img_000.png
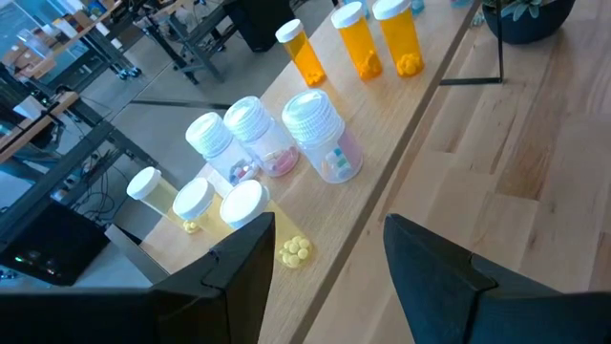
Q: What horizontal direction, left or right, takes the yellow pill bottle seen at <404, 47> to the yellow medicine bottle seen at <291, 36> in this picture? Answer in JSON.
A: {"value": "left"}
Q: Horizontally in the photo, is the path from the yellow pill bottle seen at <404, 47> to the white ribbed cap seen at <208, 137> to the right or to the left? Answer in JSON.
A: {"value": "left"}
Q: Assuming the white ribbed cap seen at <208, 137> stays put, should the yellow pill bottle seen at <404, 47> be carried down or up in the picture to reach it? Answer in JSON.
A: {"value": "down"}
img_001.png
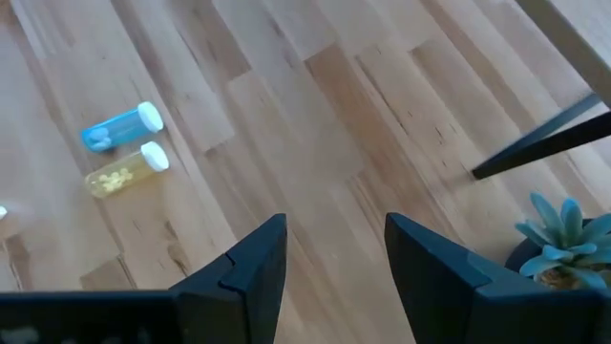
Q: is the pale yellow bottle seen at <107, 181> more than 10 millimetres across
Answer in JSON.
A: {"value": true}
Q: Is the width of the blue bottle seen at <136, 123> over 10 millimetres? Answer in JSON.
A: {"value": true}
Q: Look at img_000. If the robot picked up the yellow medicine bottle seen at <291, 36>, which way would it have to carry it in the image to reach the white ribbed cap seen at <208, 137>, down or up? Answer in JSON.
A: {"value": "down"}
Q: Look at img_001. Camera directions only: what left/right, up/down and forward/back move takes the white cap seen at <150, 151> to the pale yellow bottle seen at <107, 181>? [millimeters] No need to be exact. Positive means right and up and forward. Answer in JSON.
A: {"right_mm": -47, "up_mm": -25, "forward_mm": 14}
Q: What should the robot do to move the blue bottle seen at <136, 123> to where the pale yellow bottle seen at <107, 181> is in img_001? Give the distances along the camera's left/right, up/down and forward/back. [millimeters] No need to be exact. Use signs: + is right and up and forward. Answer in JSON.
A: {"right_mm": -30, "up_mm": -50, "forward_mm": 6}
